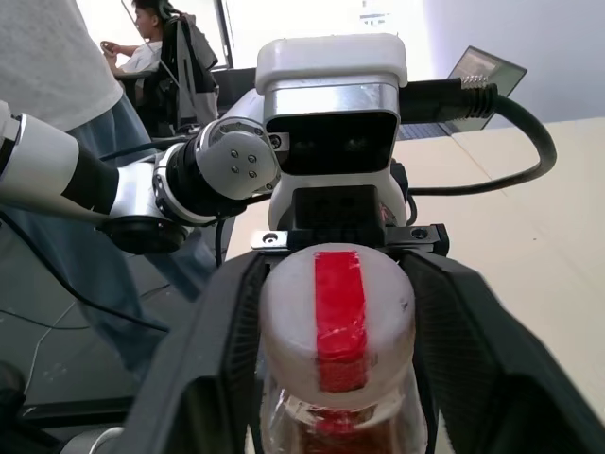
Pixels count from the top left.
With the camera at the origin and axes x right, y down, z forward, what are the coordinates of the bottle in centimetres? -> [1.0, 3.6, 7.9]
